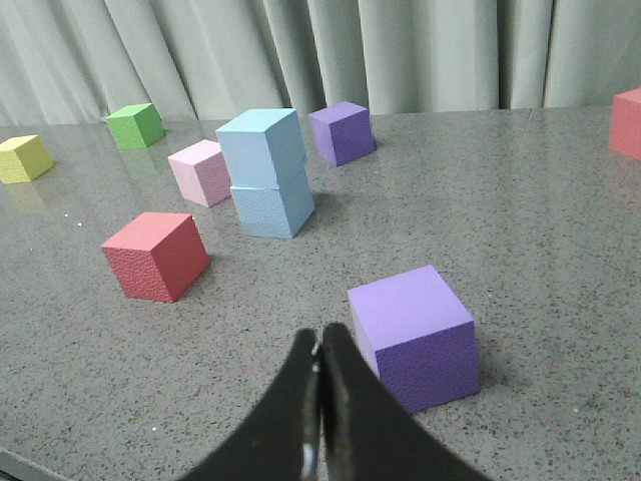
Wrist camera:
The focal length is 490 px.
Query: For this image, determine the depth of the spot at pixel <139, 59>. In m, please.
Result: approx. 0.923m
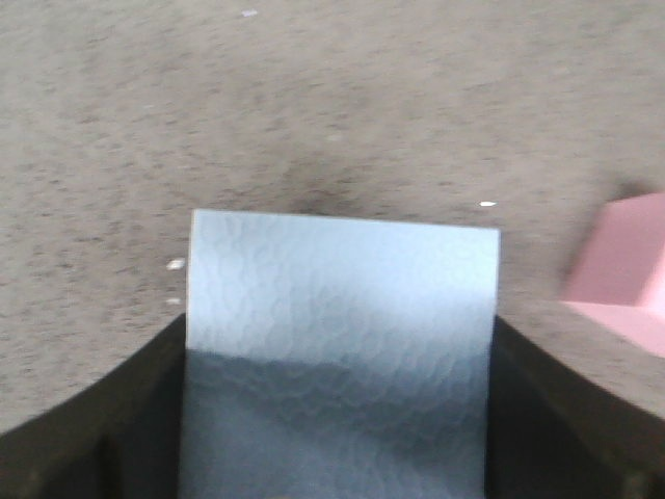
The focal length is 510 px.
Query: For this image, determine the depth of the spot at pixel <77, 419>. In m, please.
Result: approx. 0.072m
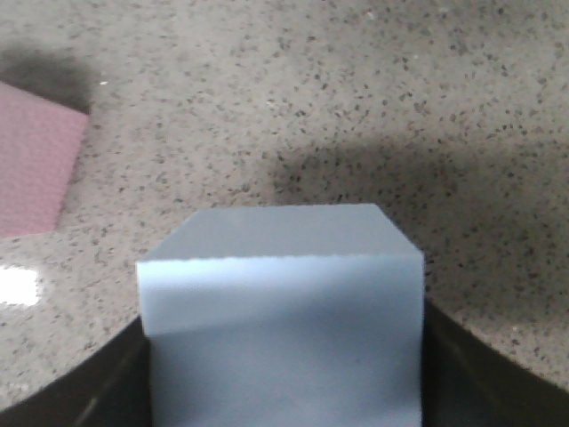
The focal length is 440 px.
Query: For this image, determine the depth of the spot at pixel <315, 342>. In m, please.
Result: approx. 0.093m
